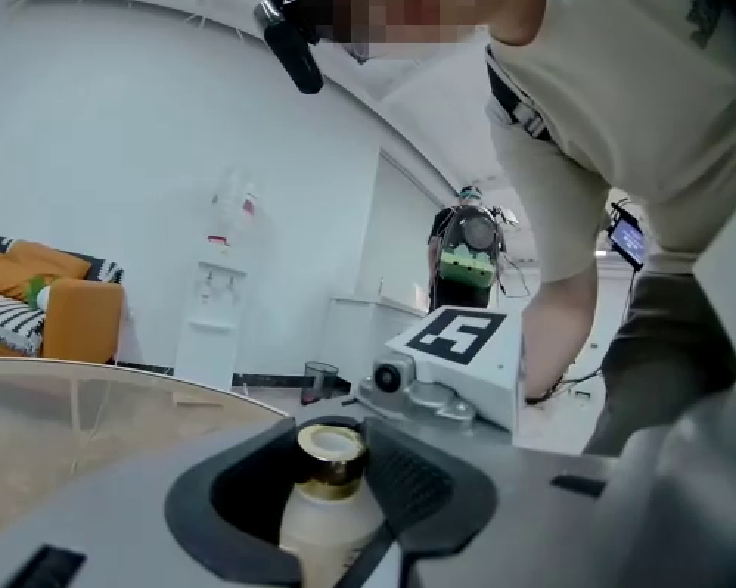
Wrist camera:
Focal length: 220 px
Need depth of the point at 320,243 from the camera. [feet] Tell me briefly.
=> In camera coordinates, the point at 320,243 has a depth of 6.0 ft.
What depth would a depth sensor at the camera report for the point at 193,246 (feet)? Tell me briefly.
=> The point at 193,246 appears at a camera distance of 3.3 ft.
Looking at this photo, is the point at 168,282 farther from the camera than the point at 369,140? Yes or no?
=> no
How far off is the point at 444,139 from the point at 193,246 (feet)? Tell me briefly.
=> From the point at 193,246 to the point at 444,139 it is 10.0 ft.
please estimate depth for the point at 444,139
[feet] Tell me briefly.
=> From where the picture was taken, the point at 444,139 is about 8.4 ft away.
